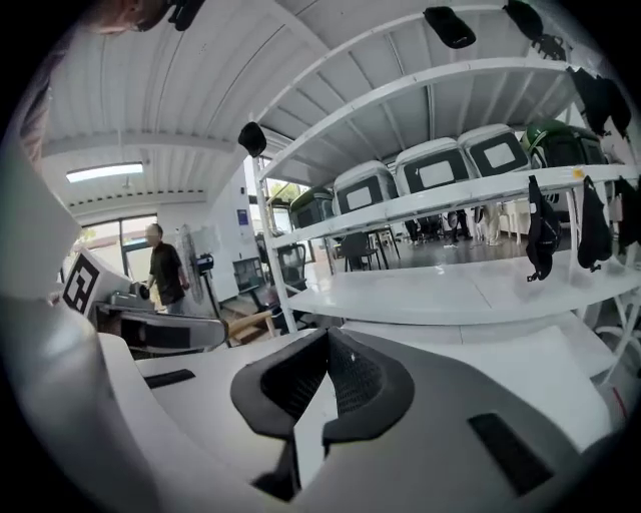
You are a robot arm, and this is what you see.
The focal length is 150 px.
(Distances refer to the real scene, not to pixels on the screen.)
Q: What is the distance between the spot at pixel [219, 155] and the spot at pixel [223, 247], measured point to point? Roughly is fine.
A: 7 ft.
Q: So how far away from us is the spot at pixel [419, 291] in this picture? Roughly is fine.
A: 2 ft.
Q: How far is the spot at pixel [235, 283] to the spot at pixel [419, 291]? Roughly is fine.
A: 13 ft.
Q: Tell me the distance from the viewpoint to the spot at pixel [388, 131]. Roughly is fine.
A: 2 ft.
